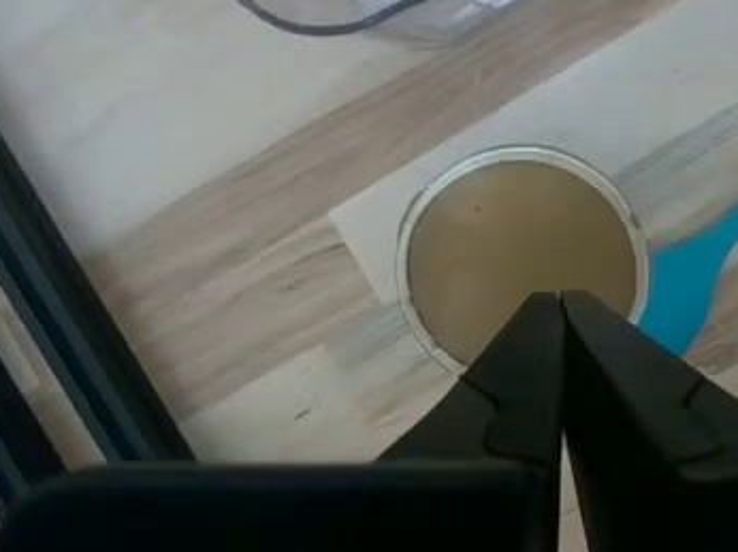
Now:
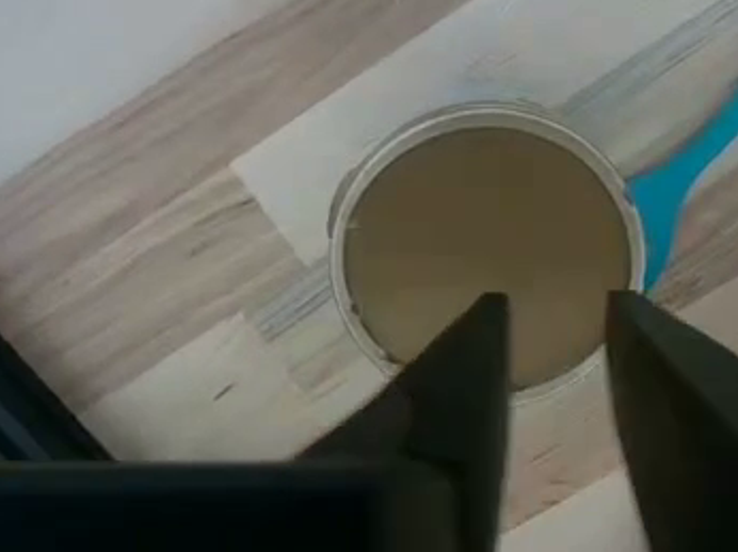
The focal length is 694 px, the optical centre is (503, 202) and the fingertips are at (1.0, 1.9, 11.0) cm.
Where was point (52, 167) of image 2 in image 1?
[185, 208]
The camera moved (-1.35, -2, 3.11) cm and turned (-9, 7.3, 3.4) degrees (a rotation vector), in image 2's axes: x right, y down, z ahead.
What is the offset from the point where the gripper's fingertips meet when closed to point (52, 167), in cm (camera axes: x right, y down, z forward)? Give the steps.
Same point in image 1: (185, 208)
Lens distortion: small
With the camera's turn undone = (185, 208) rotated by (9, -7.3, -3.4) degrees = (65, 118)
Shift in y = 118 - 167 = -49 px
Pixels from centre = 118 - 202 = -84 px
Depth = (focal length * move down - pixels from centre * move ahead) / shift = (694 * (-2) - (-84) * 3.11) / (-49) = (-1388 - (-261.24)) / (-49) = -1126.76 / (-49) = 23.0 cm
Right of the camera ~ -15.1 cm
Down from the camera ~ -1.2 cm
Offset = (right, down, depth) - fingertips = (-15.1, -1.2, 23.0) - (1.0, 1.9, 11.0) = (-16.1, -3.1, 12.0) cm
Between the fingers? no
